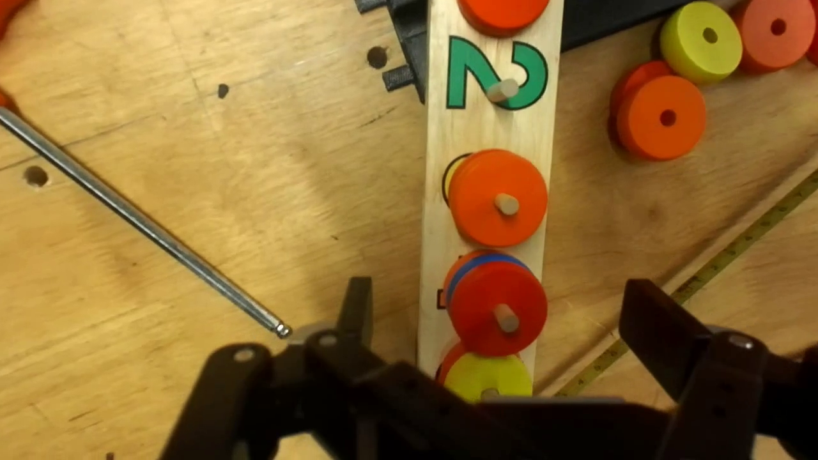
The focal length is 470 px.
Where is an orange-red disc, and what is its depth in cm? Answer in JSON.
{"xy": [495, 173], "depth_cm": 17.6}
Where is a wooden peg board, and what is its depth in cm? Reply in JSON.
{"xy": [478, 126], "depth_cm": 19.2}
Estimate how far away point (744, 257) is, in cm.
23.2
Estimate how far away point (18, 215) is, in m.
0.21
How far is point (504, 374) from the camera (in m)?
0.19
